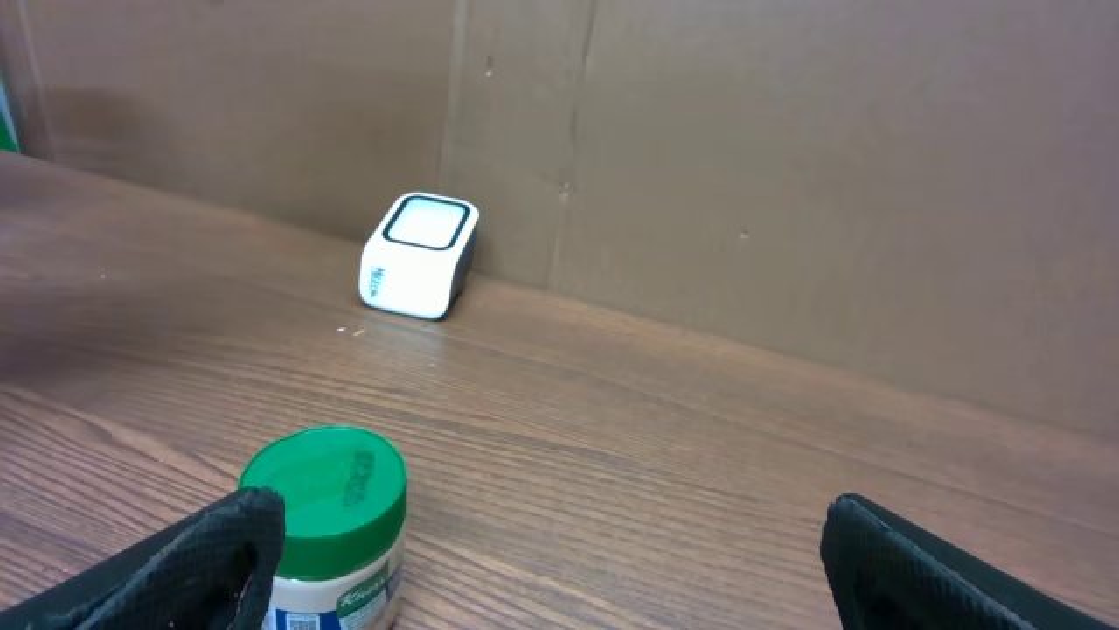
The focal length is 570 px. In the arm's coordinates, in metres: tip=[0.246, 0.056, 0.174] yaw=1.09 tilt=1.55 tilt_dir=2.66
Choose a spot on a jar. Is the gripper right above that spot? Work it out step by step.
Jar: pixel (324, 515)
Where the gripper would land: below the picture
Error right in the picture ~ -0.072 m
Error up in the picture ~ 0.090 m
Picture right, in the arm's axes = (cos(yaw), sin(yaw)) = (cos(1.09), sin(1.09)) = (0.462, 0.887)
Picture up, in the arm's axes = (-sin(yaw), cos(yaw)) = (-0.887, 0.462)
Move = error right * picture right + error up * picture up = -0.072 * (0.462, 0.887) + 0.090 * (-0.887, 0.462) = (-0.113, -0.022) m
Goal = tip + move = (0.246, 0.056) + (-0.113, -0.022) = (0.133, 0.034) m
Length of the move = sqrt((-0.113)**2 + (-0.022)**2) = 0.115 m
Lined up (within 0.02 m)? 0.115 >= 0.02, so no
